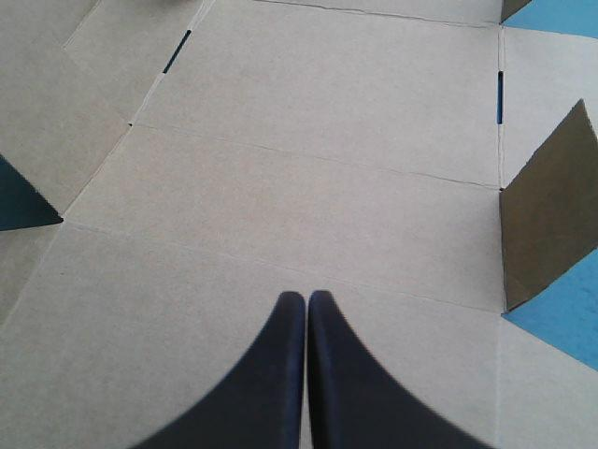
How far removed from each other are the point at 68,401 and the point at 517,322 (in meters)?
0.253

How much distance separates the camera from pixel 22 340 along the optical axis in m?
0.265

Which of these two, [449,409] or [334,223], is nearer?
[449,409]

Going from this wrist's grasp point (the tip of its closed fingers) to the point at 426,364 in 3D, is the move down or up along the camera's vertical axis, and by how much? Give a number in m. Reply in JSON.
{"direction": "down", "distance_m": 0.058}

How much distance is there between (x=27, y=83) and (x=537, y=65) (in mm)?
381

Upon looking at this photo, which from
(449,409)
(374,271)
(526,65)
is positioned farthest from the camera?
(526,65)

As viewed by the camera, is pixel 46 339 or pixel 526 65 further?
pixel 526 65

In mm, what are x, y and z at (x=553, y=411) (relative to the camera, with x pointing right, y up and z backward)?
(134, -109, -244)

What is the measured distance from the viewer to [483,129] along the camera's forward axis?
1.160 ft

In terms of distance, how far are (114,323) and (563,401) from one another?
0.251 metres

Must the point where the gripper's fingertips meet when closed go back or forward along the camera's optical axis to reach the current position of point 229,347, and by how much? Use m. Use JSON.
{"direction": "forward", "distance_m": 0.140}

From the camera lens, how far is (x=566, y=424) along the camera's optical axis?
241 mm

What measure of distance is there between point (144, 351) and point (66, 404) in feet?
0.148

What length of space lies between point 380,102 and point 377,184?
0.270 feet

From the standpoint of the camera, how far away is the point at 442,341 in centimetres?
26.5

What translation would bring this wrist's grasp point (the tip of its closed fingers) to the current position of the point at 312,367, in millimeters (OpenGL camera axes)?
(2, -1, 28)

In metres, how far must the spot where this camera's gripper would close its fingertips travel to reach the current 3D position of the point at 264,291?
0.162

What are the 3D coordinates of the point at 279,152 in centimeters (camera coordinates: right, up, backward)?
(-1.3, 3.8, -34.3)

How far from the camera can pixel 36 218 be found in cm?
30.9

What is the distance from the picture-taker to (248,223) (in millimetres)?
309

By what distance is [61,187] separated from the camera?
1.025 feet

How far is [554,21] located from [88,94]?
0.403 meters

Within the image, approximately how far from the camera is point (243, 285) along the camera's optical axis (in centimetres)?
28.4

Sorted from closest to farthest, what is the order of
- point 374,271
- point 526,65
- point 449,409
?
point 449,409 < point 374,271 < point 526,65

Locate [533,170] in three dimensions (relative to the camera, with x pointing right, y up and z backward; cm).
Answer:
(14.3, 1.9, -28.1)

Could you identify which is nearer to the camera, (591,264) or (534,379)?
(534,379)

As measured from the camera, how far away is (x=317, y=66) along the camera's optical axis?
0.396 m
